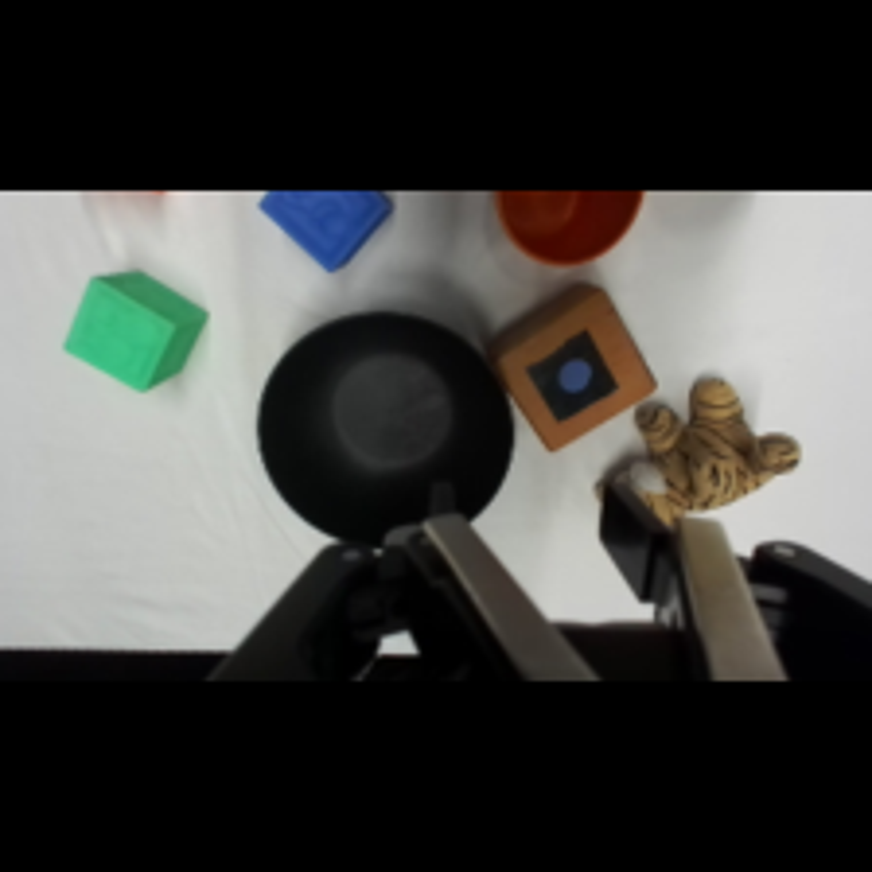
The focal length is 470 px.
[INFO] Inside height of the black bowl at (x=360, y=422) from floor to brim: 2 in
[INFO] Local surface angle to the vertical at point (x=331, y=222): 86 degrees
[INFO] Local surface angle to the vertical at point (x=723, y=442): 40 degrees
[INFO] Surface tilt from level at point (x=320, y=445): 50 degrees
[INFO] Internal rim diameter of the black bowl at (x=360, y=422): 7 in
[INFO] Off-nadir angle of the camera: 20 degrees
